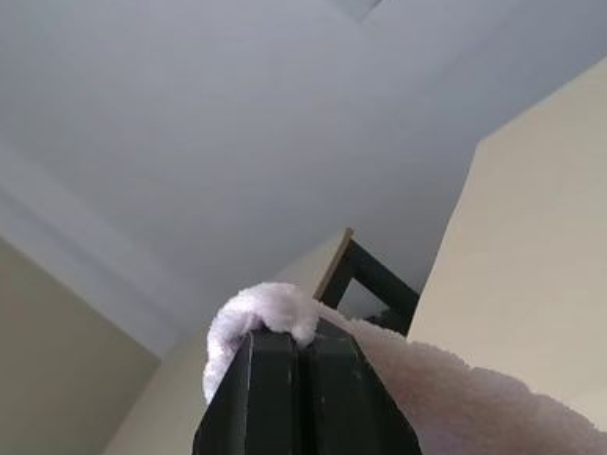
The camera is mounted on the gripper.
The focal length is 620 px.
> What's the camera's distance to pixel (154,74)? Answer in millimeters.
1585 millimeters
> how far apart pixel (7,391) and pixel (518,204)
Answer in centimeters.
166.8 centimeters
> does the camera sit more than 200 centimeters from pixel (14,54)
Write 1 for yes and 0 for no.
0
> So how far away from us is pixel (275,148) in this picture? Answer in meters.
1.637 meters
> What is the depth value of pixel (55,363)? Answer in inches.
76.7 inches
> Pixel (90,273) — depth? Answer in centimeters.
212.8 centimeters
